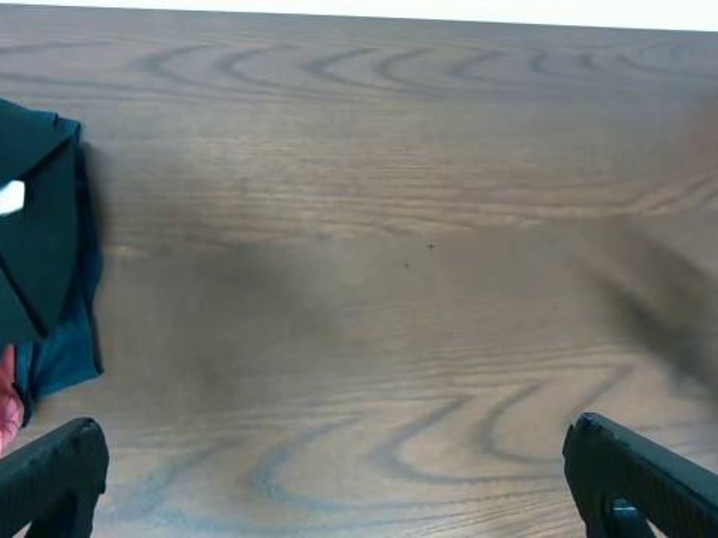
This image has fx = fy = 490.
Is pixel (518,148) less than 1.5 m from the camera? Return a boolean. True
Is pixel (349,166) less than 0.9 m from the camera? Return a boolean. True
Is the navy-blue garment located at (72,351) less than 0.19 m from the camera? Return a boolean. False
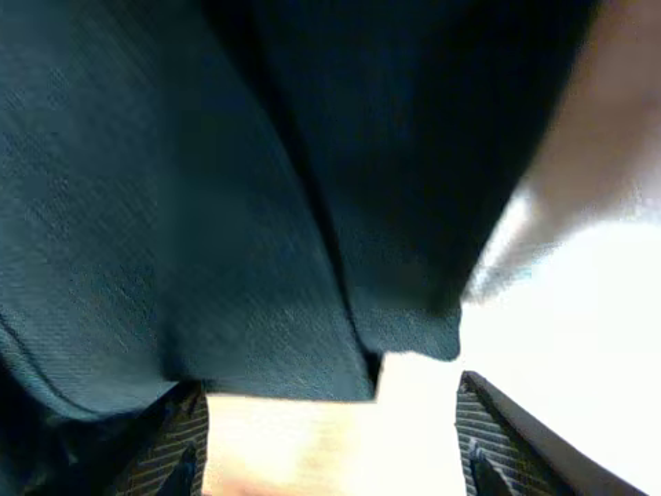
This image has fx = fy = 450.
Is pixel (340,332) less than 0.06 m from the camera? Return a boolean. False
Is pixel (225,448) less than 0.1 m from the camera? Return a boolean. False
Is the shirt located at (101,207) less than 0.04 m from the camera? Return a boolean. False
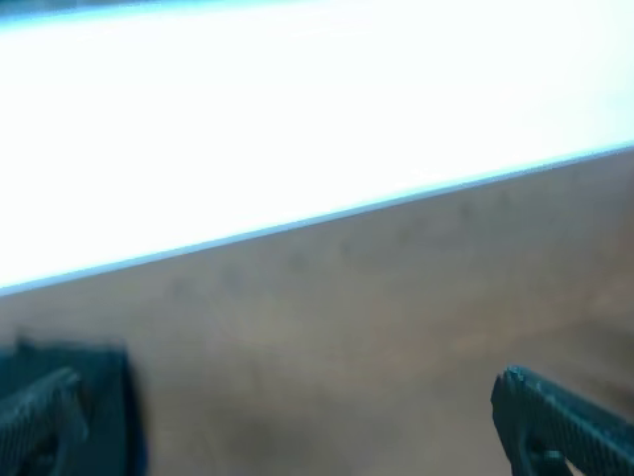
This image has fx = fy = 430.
Is pixel (497,254) less than 0.3 m from the camera? Return a boolean. False
Is pixel (304,123) less than 0.49 m from the camera? Return a boolean. False
Is pixel (493,82) less than 0.5 m from the camera? Return a boolean. False
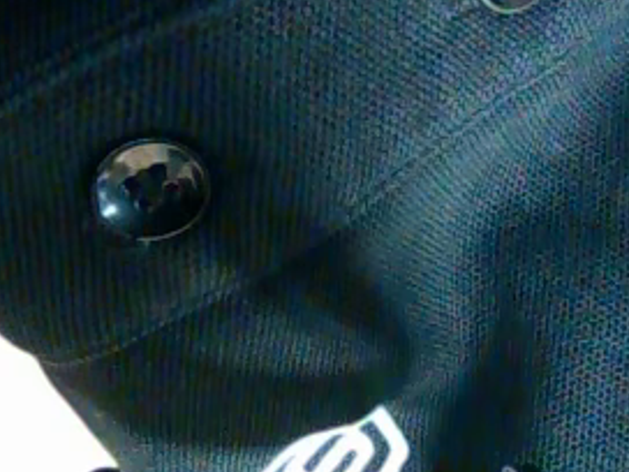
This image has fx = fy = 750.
Is the buttoned placket located at (262,123) less than 0.036 m from the camera? Return a boolean. False
Is pixel (493,123) less than 0.05 m from the camera? Return a boolean. False
Is pixel (311,260) less than 0.06 m from the camera? Return a boolean. False
